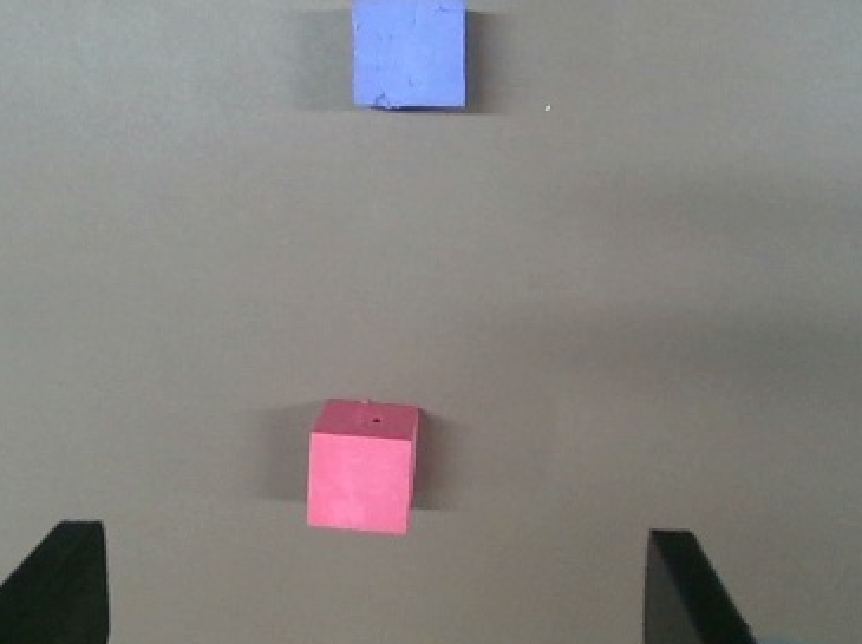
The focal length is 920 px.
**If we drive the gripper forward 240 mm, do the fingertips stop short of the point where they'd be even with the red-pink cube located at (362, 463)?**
yes

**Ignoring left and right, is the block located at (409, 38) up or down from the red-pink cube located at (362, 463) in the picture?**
up

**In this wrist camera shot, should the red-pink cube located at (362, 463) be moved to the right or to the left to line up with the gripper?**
right

